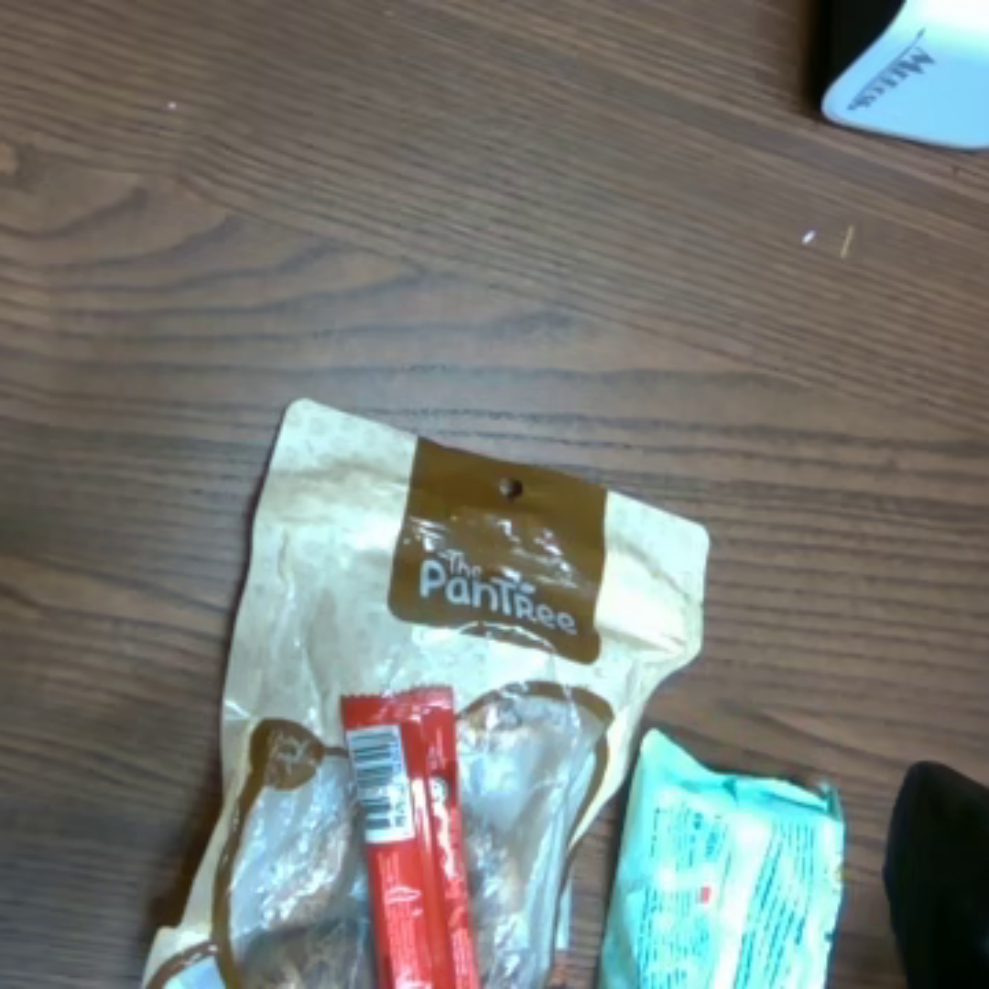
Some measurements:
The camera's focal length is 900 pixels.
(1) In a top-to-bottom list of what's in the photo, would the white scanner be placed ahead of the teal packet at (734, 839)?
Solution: yes
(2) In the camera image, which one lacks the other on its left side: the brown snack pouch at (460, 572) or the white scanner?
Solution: the brown snack pouch
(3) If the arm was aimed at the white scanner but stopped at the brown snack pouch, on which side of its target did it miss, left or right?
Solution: left
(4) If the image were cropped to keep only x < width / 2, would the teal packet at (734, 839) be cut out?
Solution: yes
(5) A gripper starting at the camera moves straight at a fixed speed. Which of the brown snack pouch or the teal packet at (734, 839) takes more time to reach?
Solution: the brown snack pouch
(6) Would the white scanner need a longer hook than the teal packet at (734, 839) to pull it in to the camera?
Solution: yes
